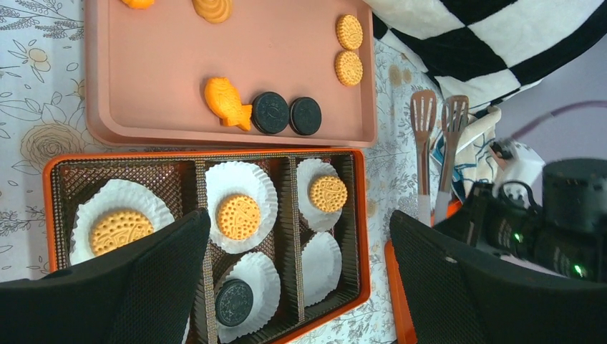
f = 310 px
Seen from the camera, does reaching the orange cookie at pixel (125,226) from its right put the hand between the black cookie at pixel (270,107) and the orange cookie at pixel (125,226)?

yes

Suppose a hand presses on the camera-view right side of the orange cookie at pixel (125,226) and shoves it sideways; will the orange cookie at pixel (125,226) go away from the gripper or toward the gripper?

away from the gripper

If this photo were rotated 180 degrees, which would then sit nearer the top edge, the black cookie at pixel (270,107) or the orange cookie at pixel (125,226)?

the orange cookie

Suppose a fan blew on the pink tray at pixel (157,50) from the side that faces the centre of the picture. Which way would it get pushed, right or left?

left

